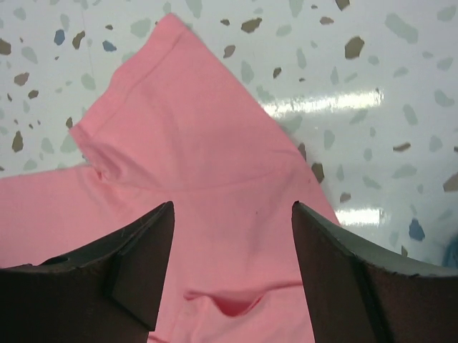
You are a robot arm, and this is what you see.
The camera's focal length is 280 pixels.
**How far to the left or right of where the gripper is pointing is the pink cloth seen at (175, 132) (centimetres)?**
5.7 left

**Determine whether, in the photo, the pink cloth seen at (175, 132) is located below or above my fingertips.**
above

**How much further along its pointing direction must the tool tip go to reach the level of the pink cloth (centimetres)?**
13.0

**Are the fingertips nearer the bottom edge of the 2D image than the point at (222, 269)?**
no

